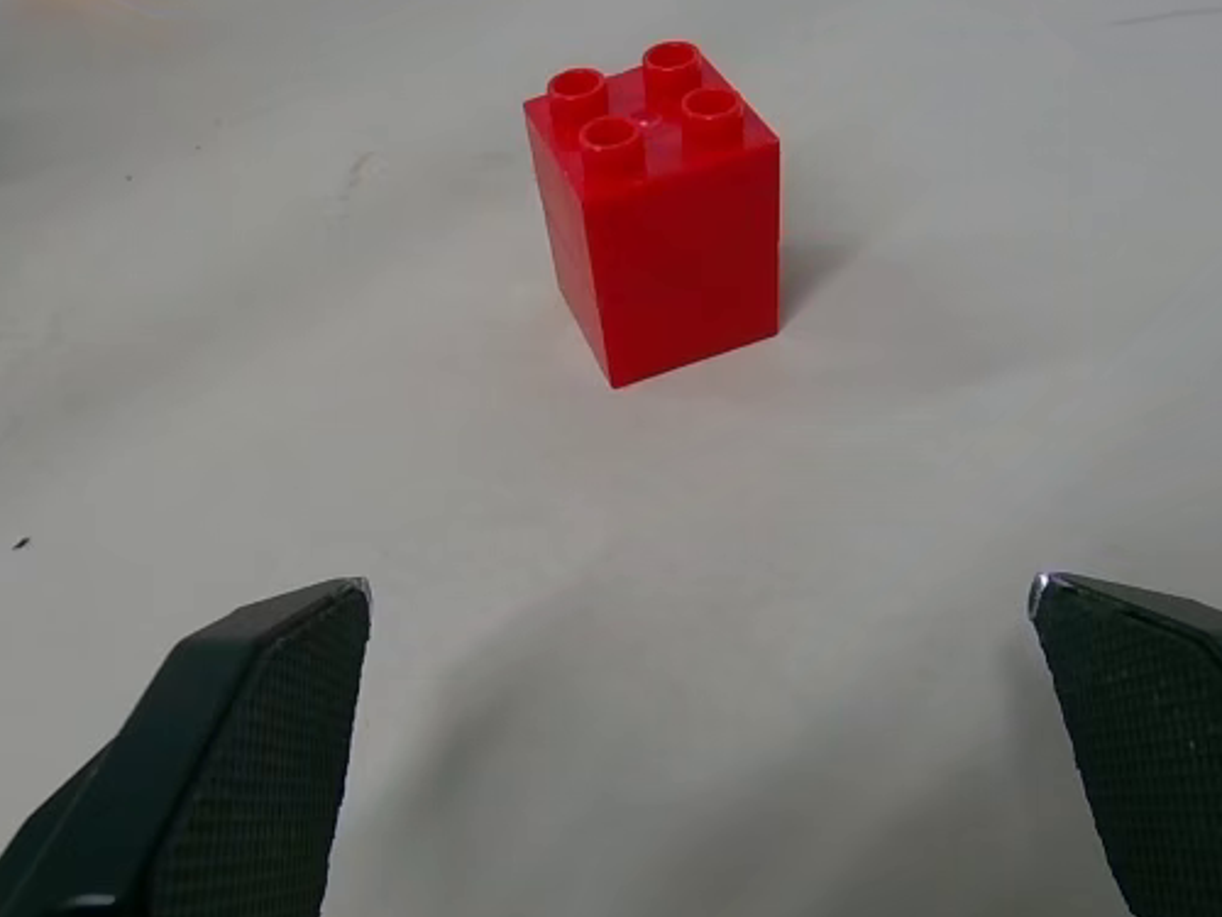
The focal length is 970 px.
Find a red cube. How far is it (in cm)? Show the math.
Pixel: (653, 201)
Endpoints: (628, 72), (710, 356)
Apparent size = sqrt((710 - 628)**2 + (356 - 72)**2) = 296 px
Physical size ~ 4.6 cm
Depth = focal length * physical size / apparent size = 970 * 4.6 / 296 = 15.1 cm
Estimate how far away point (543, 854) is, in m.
0.110
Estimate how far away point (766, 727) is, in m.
0.117
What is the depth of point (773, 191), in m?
0.142
